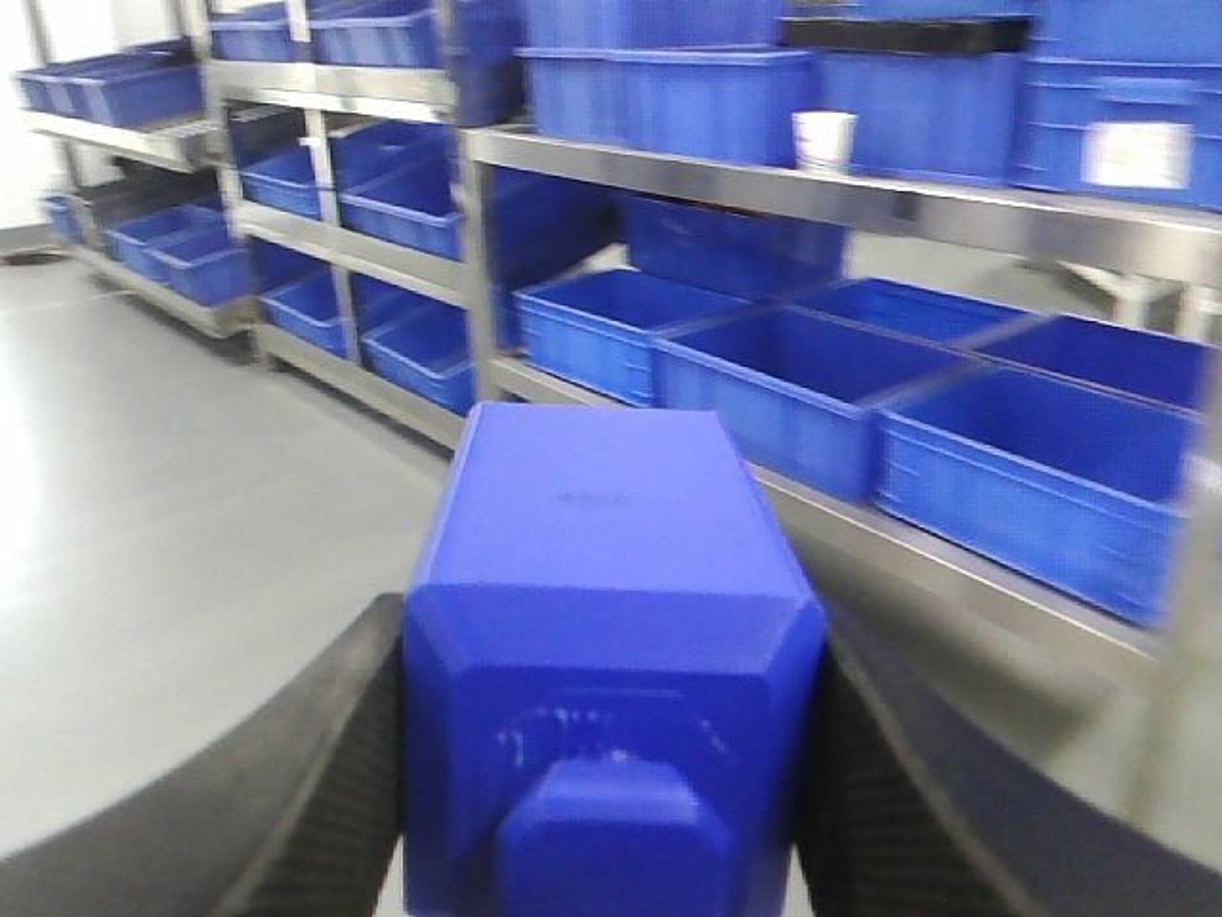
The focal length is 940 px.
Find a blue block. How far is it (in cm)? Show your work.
Pixel: (613, 631)
Edge pixels: (405, 661), (816, 661)
Size in pixels = 816 - 405 = 411 px
Actual size ~ 4.5 cm
Depth = focal length * actual size / size in pixels = 940 * 4.5 / 411 = 10.3 cm
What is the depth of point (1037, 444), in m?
1.547
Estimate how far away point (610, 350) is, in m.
1.879
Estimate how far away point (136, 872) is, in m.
0.065
